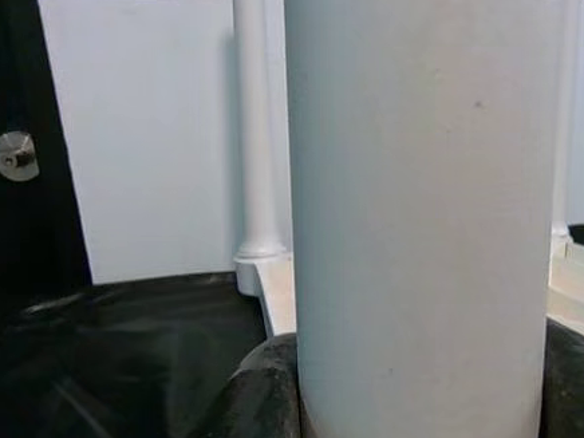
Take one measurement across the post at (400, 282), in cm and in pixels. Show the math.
Real size ~ 3.4 cm
Edges: (296, 282), (545, 282)
Size in the image = 545 - 296 = 249 px
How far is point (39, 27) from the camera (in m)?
0.543
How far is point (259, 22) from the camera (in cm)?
50.5
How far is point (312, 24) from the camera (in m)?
0.067
